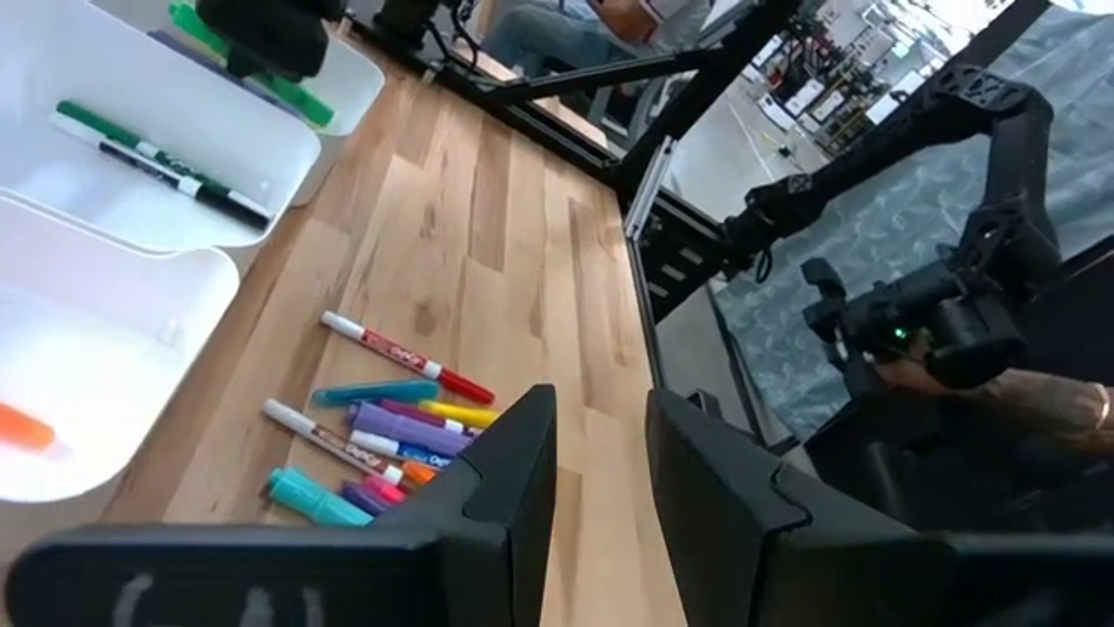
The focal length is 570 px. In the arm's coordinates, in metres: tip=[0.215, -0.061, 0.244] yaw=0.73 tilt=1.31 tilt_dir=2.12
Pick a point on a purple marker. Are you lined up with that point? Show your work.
Purple marker: pixel (369, 418)
Spot straight below the gripper: below the image
Error right in the image ≈ -0.001 m
Error up in the image ≈ 0.162 m
Image right, in the arm's axes = (cos(yaw), sin(yaw)) = (cos(0.73), sin(0.73)) = (0.745, 0.667)
Image up, in the arm's axes = (-sin(yaw), cos(yaw)) = (-0.667, 0.745)
Move = error right × image right + error up × image up = -0.001 × (0.745, 0.667) + 0.162 × (-0.667, 0.745) = (-0.109, 0.120) m
New position = tip + move = (0.215, -0.061) + (-0.109, 0.120) = (0.106, 0.059) m
Length of the move = √((-0.109)² + 0.120²) = 0.162 m
Lined up (within 0.02 m)? 0.162 ≥ 0.02, so no
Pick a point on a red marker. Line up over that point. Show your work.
Red marker: pixel (335, 321)
Spot straight below the gripper: below the image
Error right in the image ≈ -0.046 m
Error up in the image ≈ 0.228 m
Image right, in the arm's axes = (cos(yaw), sin(yaw)) = (cos(0.73), sin(0.73)) = (0.745, 0.667)
Image up, in the arm's axes = (-sin(yaw), cos(yaw)) = (-0.667, 0.745)
Move = error right × image right + error up × image up = -0.046 × (0.745, 0.667) + 0.228 × (-0.667, 0.745) = (-0.186, 0.139) m
New position = tip + move = (0.215, -0.061) + (-0.186, 0.139) = (0.029, 0.078) m
Length of the move = √((-0.186)² + 0.139²) = 0.232 m
Lined up before moving (within 0.02 m)? 0.232 ≥ 0.02, so no
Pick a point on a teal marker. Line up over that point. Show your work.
Teal marker: pixel (300, 493)
Spot straight below the gripper: below the image
Error right in the image ≈ -0.022 m
Error up in the image ≈ 0.101 m
Image right, in the arm's axes = (cos(yaw), sin(yaw)) = (cos(0.73), sin(0.73)) = (0.745, 0.667)
Image up, in the arm's axes = (-sin(yaw), cos(yaw)) = (-0.667, 0.745)
Move = error right × image right + error up × image up = -0.022 × (0.745, 0.667) + 0.101 × (-0.667, 0.745) = (-0.084, 0.061) m
New position = tip + move = (0.215, -0.061) + (-0.084, 0.061) = (0.131, 0.000) m
Length of the move = √((-0.084)² + 0.061²) = 0.104 m
Lined up before moving (within 0.02 m)? 0.104 ≥ 0.02, so no
